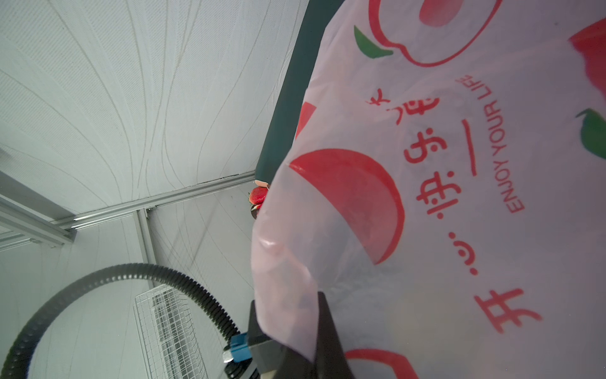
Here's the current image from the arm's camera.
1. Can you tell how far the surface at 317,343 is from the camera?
6.7 centimeters.
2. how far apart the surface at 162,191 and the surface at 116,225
15.3 centimeters.
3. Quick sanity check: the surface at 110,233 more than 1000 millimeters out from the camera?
Nope.
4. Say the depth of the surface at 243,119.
60.1 centimeters.
